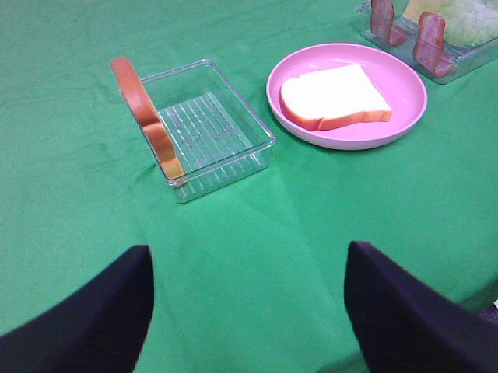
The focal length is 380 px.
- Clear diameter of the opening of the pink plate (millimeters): 199
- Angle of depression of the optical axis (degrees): 52
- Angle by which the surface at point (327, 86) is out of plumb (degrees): 89
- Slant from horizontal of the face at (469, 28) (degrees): 48
